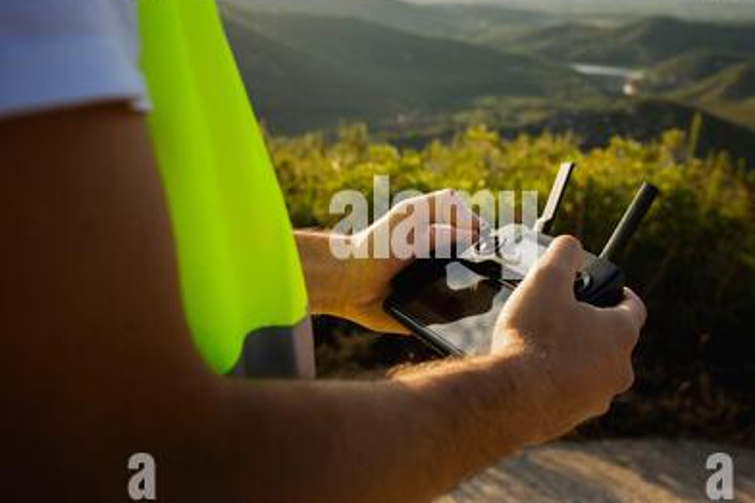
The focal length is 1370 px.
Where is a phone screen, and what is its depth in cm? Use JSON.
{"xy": [449, 305], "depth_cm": 99.8}
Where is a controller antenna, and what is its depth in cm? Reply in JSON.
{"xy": [630, 222], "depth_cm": 96.9}
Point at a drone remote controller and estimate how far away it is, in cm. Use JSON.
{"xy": [497, 272], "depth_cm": 98.2}
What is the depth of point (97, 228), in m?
0.642
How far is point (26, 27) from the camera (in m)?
0.630
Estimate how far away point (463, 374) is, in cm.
78.5
